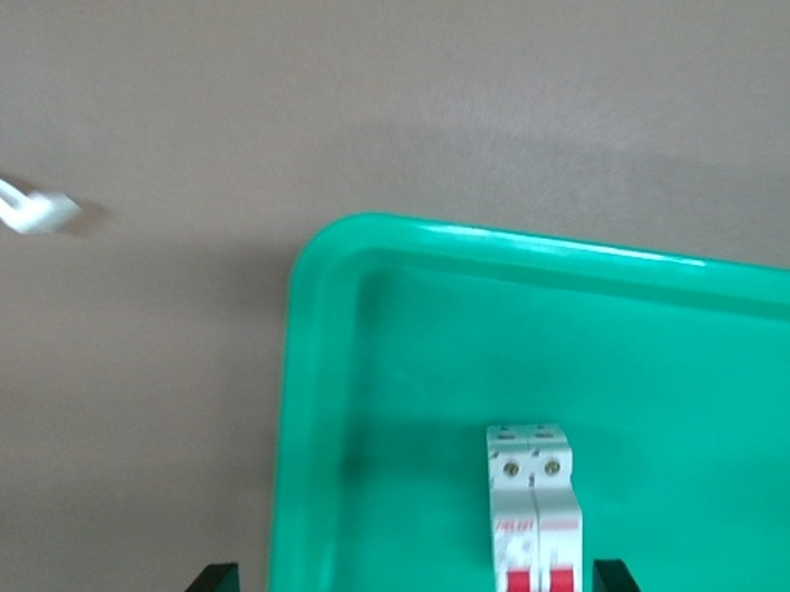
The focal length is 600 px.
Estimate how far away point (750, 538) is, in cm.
30.8
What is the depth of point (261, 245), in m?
0.279
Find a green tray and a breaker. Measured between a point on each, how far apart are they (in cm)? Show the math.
Green tray: pixel (762, 383), depth ≈ 28.9 cm
Breaker: pixel (535, 519), depth ≈ 24.3 cm
Difference across the image ≈ 12.8 cm
Depth difference = 28.9 − 24.3 = 4.6 cm
Straight-line distance = √(difference across the image² + depth difference²) = √(12.8² + 4.6²) = 13.6 cm
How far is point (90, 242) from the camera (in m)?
0.280
